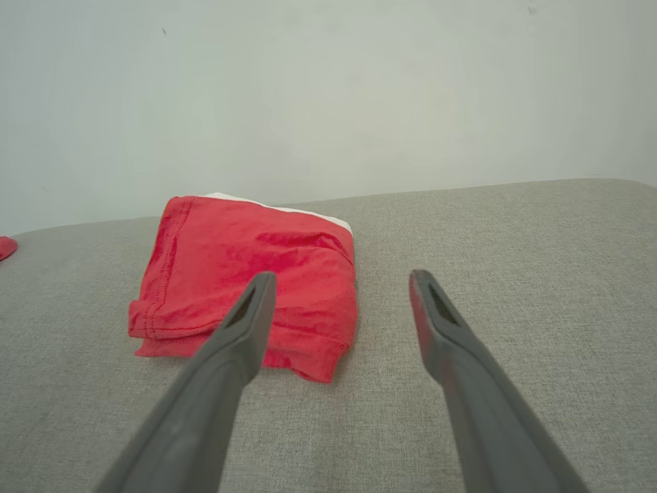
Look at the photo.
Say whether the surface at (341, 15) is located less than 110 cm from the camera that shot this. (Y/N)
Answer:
Y
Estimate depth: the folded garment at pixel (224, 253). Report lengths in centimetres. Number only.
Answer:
26
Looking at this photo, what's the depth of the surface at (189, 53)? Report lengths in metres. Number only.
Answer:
0.58
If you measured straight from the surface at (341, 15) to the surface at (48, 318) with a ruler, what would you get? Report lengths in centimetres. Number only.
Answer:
54
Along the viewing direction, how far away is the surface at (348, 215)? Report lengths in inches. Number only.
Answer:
16
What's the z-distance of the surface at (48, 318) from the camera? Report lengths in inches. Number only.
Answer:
12
